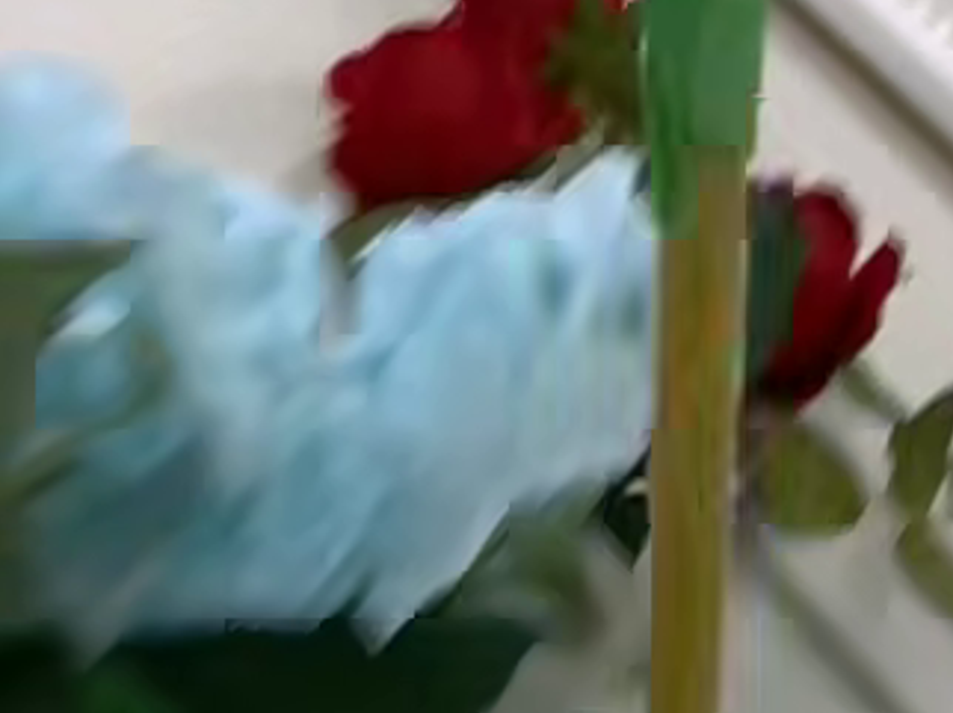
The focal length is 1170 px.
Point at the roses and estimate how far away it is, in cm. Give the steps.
Location: (477, 81)
Endpoints: (447, 15), (563, 146)
Size in the image = sqrt((563 - 447)**2 + (146 - 15)**2) = 175 px
True size ~ 5.8 cm
Depth = focal length * true size / size in the image = 1170 * 5.8 / 175 = 38.8 cm
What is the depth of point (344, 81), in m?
0.37
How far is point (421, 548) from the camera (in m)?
0.21
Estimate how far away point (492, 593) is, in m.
0.25
